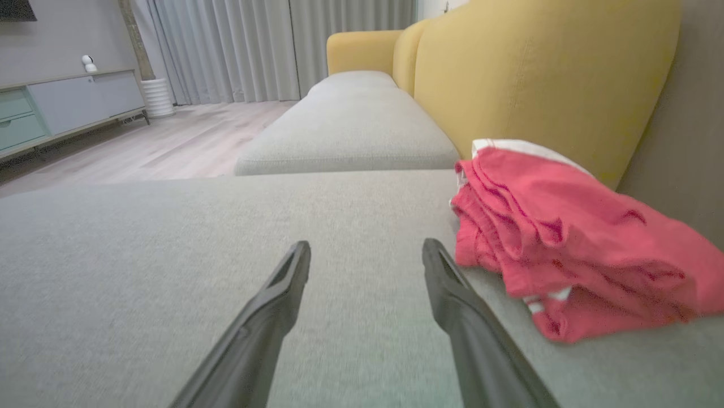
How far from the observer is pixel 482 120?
0.611 metres

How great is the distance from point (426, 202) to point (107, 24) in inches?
148.50

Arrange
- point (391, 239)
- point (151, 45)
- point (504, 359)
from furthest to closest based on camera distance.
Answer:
point (151, 45), point (391, 239), point (504, 359)

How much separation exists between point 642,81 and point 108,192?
920mm

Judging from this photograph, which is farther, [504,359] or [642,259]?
[642,259]

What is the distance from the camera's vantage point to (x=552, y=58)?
1.541ft

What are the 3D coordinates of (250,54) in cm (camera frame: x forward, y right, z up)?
(333.4, -135.6, 209.3)

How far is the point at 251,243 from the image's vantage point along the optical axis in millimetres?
273

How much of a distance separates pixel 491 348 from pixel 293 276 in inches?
2.31

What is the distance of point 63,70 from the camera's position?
6.916 feet

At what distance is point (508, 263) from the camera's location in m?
0.199

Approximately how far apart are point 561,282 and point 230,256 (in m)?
0.264

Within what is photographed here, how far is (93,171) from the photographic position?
1.640 meters

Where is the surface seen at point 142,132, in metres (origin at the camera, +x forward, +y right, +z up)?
(2.442, -1.972, 0.846)

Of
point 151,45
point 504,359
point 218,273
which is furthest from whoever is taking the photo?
point 151,45

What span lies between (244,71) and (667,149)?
4.010 metres

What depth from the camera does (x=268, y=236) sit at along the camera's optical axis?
28.4 cm

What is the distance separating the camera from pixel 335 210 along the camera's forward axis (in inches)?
12.72

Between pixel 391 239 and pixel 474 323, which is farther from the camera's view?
pixel 391 239

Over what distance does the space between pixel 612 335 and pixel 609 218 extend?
9.6 centimetres

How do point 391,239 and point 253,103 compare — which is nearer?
point 391,239

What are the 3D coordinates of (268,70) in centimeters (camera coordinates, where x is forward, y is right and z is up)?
(345.3, -117.2, 195.2)

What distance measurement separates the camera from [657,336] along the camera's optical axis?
18.7 centimetres
